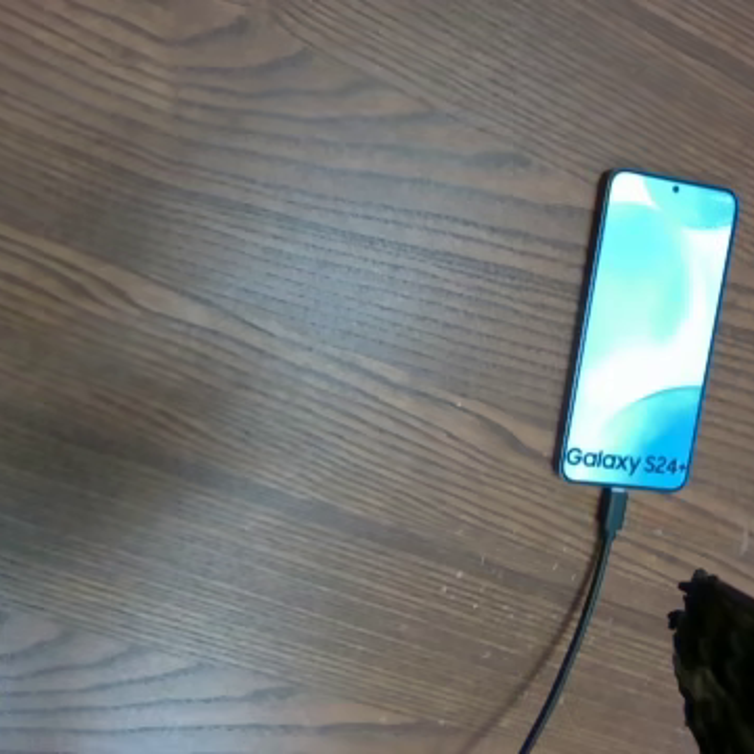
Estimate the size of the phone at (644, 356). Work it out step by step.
Physical size ≈ 15.5 cm
Edge pixels: (623, 484), (674, 178)
Size in the image = √((674 - 623)² + (484 - 178)²) = 310 px
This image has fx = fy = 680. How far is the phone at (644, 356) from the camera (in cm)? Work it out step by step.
Distance from the camera = focal length × physical size / size in the image = 680 × 15.5 / 310 = 34.0 cm
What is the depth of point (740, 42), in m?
0.344
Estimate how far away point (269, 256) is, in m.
0.308
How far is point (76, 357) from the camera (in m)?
0.297
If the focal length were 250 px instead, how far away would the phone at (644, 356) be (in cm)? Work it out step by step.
Distance from the camera = focal length × physical size / size in the image = 250 × 15.5 / 310 = 12.5 cm
